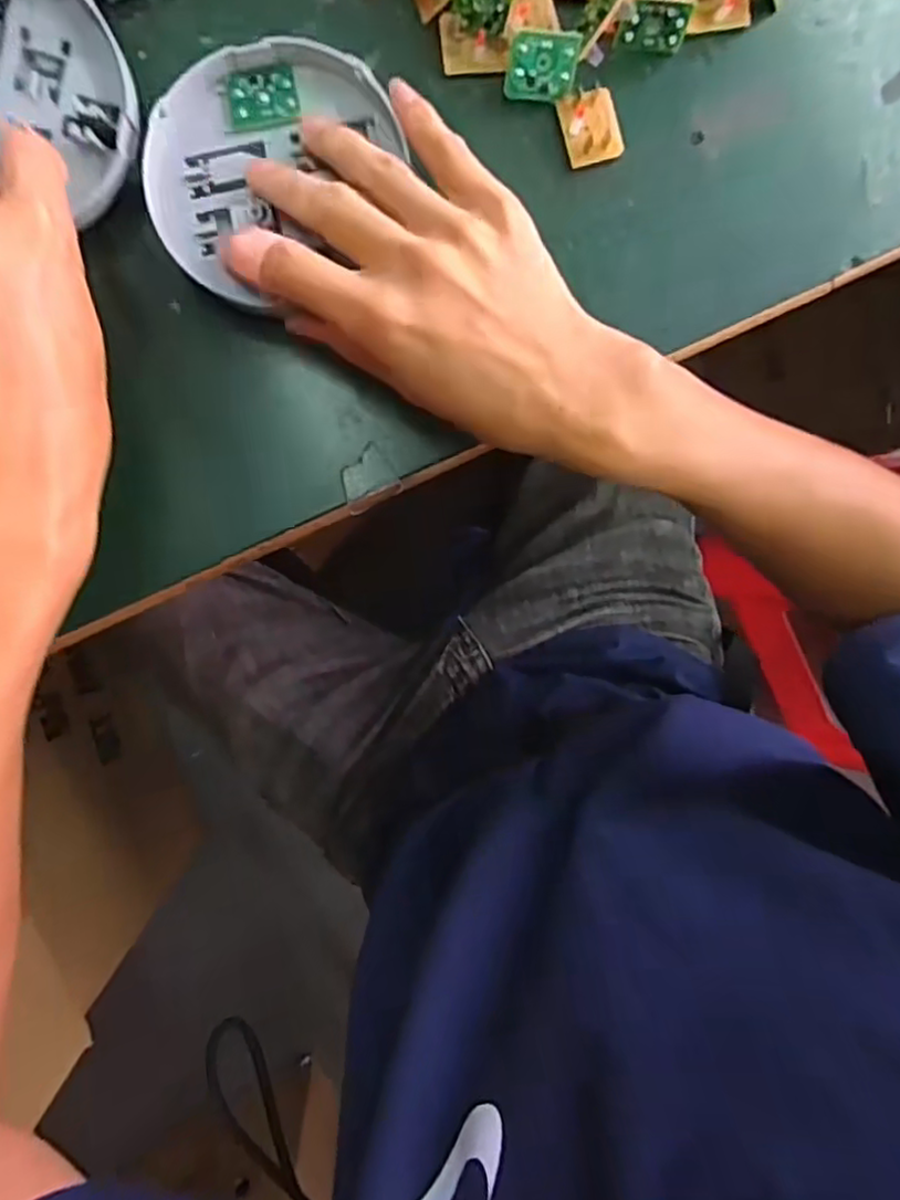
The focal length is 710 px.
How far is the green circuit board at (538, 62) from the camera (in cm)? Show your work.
Edge pixels: (506, 67), (577, 67)
True span ≈ 3.0 cm
Span in pixels = 577 − 506 = 71 px
Distance = focal length × true span / span in pixels = 710 × 3.0 / 71 = 30.0 cm
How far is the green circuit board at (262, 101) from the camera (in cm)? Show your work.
Edge pixels: (227, 104), (297, 91)
True span ≈ 2.9 cm
Span in pixels = √((297 − 227)² + (104 − 91)²) = 71 px
Distance = focal length × true span / span in pixels = 710 × 2.9 / 71 = 29.0 cm
